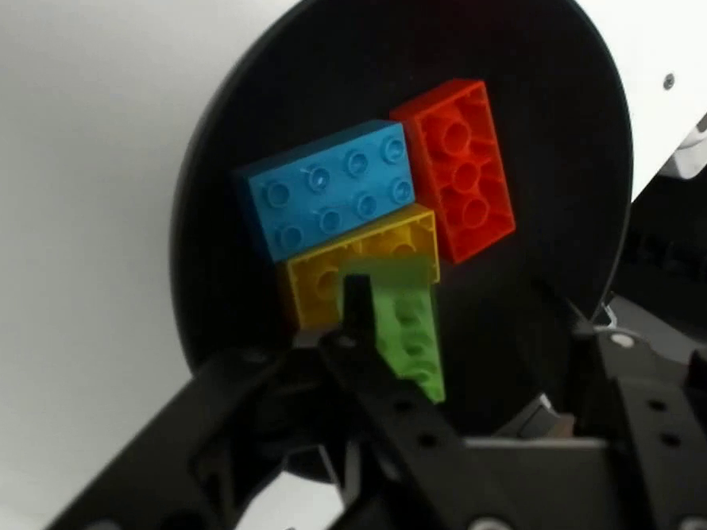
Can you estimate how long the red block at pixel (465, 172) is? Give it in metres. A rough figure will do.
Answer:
approximately 0.06m
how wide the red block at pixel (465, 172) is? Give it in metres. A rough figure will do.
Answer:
approximately 0.03m
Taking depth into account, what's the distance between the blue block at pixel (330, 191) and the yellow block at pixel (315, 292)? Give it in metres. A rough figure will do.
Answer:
approximately 0.03m
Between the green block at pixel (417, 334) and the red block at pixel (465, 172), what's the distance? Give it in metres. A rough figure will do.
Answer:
approximately 0.06m
